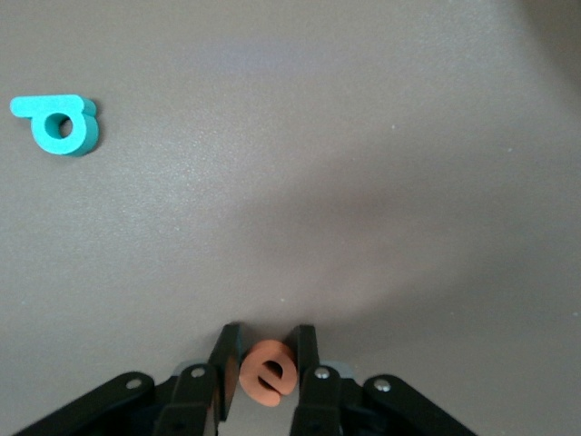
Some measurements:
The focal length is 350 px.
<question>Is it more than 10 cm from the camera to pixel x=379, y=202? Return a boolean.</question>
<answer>True</answer>
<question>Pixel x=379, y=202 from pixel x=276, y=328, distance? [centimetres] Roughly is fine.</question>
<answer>7 cm</answer>
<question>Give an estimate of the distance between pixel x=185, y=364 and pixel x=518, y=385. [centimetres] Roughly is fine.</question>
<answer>15 cm</answer>
